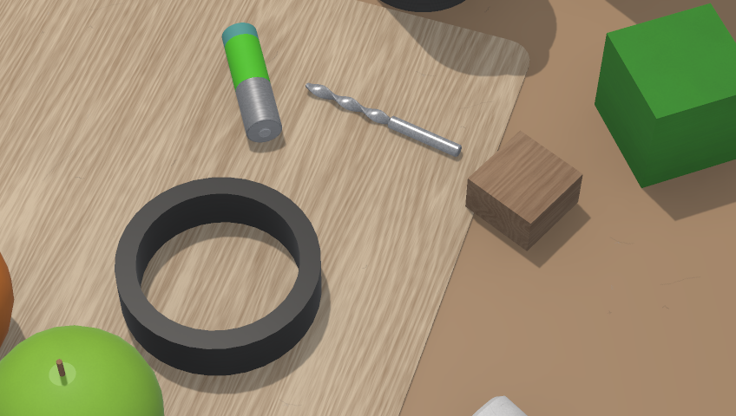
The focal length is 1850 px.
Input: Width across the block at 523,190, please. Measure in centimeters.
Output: 4.5 centimetres
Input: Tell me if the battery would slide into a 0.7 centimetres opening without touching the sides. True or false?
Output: false
